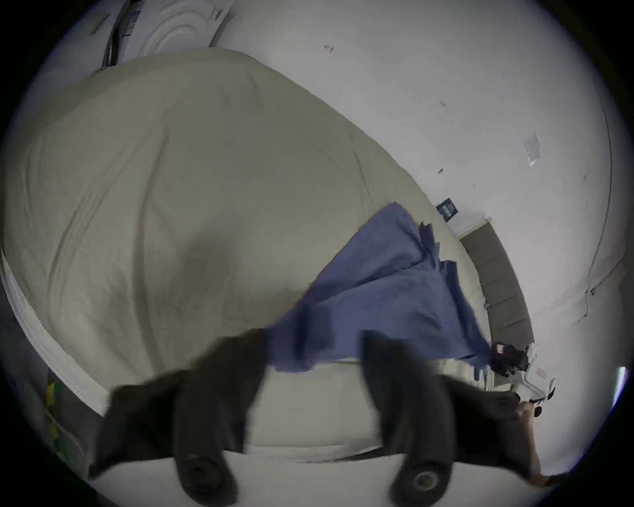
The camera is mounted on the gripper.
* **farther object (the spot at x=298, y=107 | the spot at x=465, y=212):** The spot at x=465, y=212
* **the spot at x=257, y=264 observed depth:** 17.9 centimeters
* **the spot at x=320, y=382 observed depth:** 16.4 centimeters
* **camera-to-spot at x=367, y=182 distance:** 43.6 centimeters
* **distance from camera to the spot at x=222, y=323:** 13.8 centimeters
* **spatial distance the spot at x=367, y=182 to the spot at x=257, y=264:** 36.8 centimeters
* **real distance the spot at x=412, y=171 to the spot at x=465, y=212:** 58.9 centimeters
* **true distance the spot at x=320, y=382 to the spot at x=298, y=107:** 63.9 centimeters
